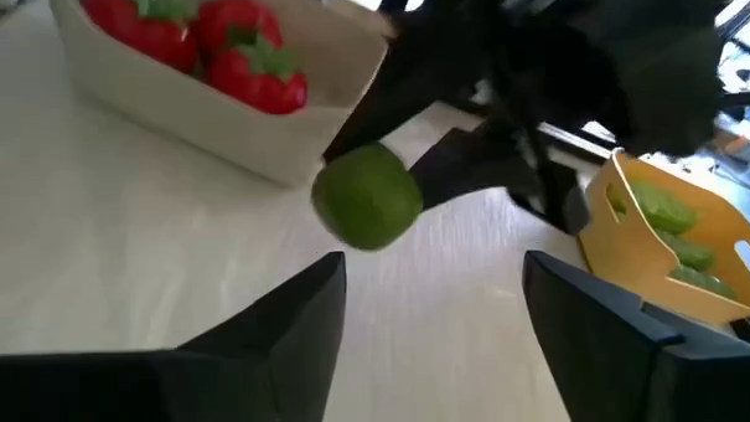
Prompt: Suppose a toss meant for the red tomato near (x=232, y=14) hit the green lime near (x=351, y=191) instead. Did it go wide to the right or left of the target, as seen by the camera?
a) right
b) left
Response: a

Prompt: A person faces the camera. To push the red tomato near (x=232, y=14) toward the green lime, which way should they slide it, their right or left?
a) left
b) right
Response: a

